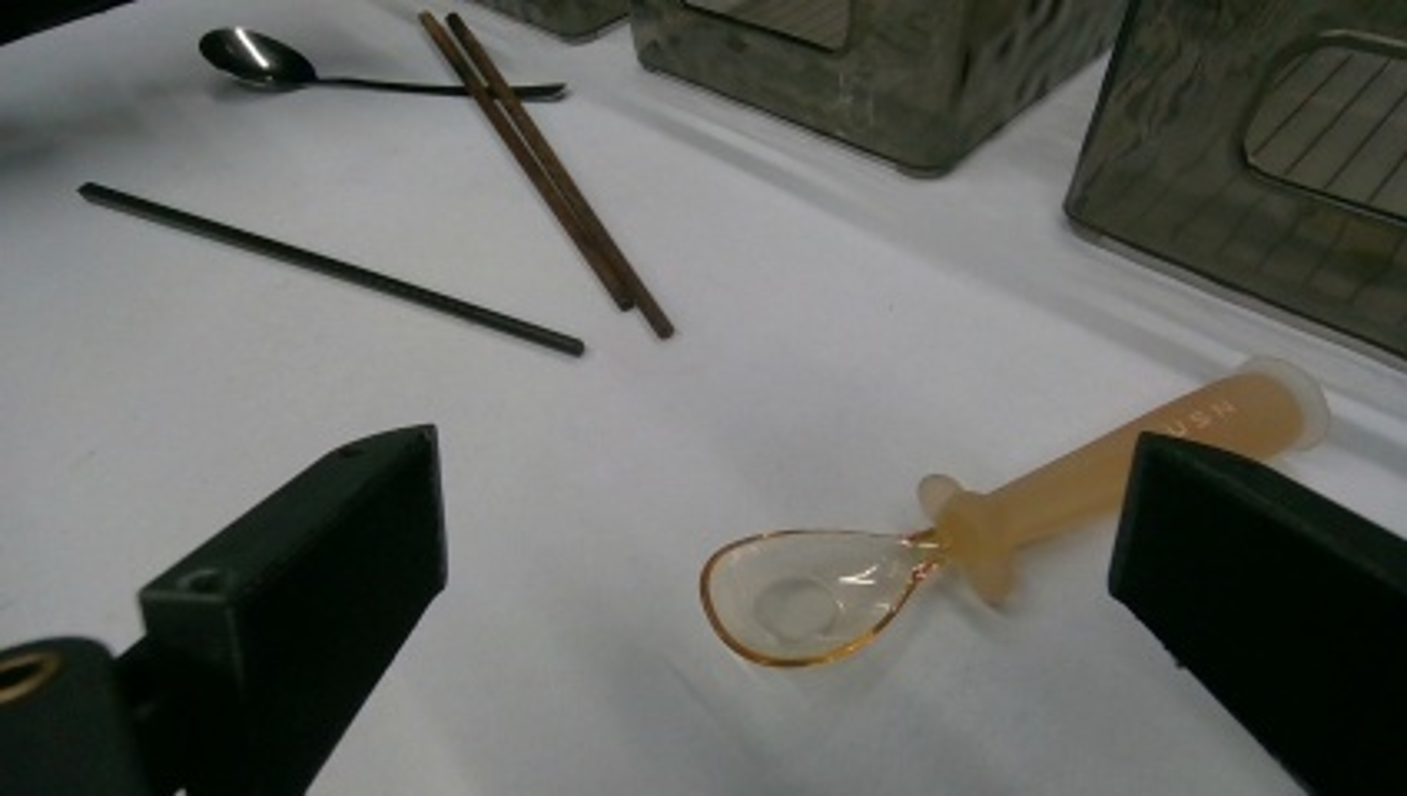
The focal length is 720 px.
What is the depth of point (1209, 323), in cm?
17.4
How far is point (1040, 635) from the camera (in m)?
0.132
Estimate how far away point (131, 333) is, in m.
0.226
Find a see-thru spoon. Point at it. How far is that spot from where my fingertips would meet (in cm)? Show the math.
Where the fingertips would meet: at (759, 440), depth: about 11.2 cm
See-thru spoon: at (864, 582), depth: about 14.1 cm
Forward = object depth - fingertip depth = 14.1 - 11.2 = 2.9 cm
Right of the fingertips: about 2.3 cm
Down from the fingertips: about 2.9 cm
Distance = sqrt(forward^2 + right^2 + down^2) = sqrt(2.9^2 + 2.3^2 + 2.9^2) = 4.7 cm
